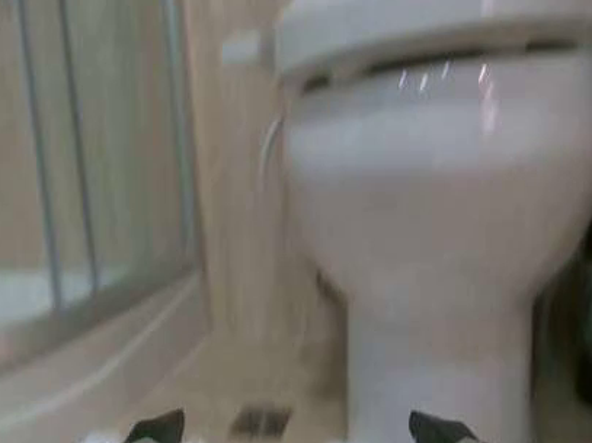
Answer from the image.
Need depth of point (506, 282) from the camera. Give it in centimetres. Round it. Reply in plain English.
About 47 cm.
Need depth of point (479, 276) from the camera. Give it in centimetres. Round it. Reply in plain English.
Somewhere near 46 cm.
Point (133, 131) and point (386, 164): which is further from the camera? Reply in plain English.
Farther: point (133, 131)
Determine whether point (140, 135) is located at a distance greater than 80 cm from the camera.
yes
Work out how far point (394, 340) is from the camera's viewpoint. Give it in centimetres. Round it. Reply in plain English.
That's 54 cm.
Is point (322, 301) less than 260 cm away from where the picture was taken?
yes
